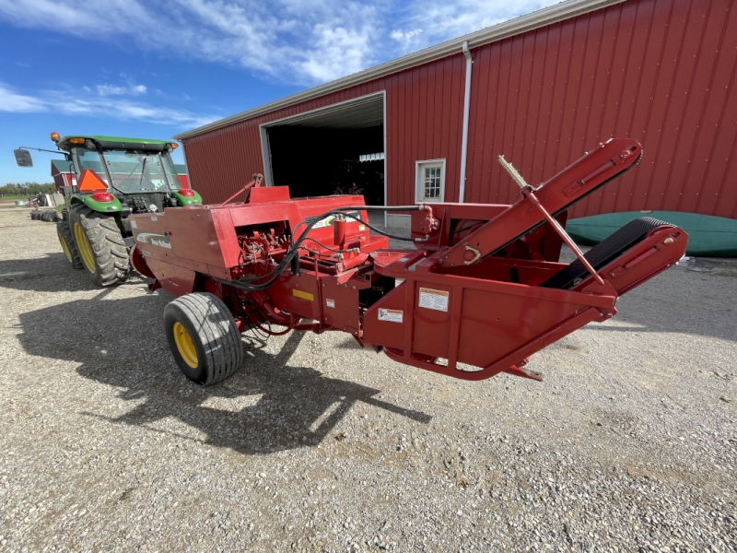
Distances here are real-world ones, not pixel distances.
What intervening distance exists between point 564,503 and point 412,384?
1216 millimetres

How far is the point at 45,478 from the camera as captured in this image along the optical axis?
186cm

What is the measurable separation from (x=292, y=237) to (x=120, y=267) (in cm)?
416

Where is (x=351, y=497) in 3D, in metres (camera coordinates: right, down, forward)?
(-0.09, 1.14, 1.73)

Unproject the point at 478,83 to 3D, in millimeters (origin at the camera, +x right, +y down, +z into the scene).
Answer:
(2463, -4318, 7480)

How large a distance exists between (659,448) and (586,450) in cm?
43

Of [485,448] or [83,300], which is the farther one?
[83,300]

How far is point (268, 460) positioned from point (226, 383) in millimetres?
975

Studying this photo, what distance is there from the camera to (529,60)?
6.83 m

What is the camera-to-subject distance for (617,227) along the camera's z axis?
21.5 feet

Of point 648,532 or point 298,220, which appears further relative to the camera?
point 298,220

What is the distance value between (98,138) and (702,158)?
1028cm

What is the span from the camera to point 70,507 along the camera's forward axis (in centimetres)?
169

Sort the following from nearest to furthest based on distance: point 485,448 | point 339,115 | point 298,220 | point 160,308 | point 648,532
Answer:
point 648,532 < point 485,448 < point 298,220 < point 160,308 < point 339,115

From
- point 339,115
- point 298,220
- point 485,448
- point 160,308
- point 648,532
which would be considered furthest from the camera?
point 339,115

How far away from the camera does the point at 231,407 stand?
2.45 m

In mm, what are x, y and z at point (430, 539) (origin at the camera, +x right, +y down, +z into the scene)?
(284, 1200, 1525)

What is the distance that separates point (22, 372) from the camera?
9.53 ft

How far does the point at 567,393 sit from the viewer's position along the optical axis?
2.53 m

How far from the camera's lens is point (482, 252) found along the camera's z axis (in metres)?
1.75

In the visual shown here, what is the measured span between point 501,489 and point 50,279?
24.7 ft

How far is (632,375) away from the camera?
2730mm

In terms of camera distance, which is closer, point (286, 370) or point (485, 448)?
point (485, 448)
